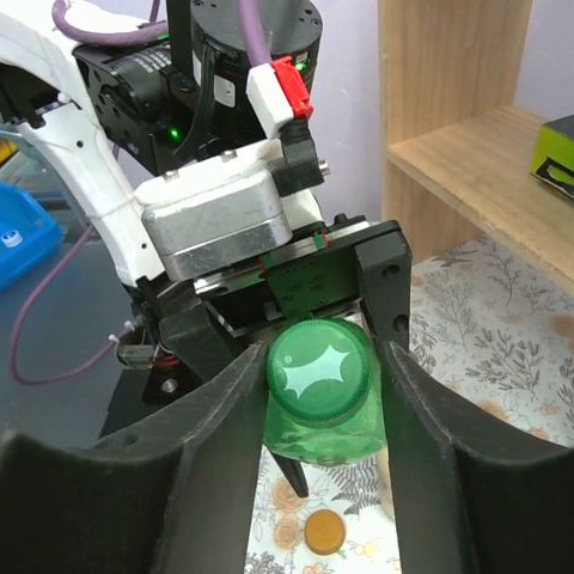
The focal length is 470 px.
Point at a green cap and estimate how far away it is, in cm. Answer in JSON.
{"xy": [319, 382], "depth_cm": 13.0}
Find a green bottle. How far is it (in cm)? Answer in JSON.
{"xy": [324, 419], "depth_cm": 13.1}
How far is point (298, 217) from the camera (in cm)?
19.5
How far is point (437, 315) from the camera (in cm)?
65.1
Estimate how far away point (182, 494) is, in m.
0.06
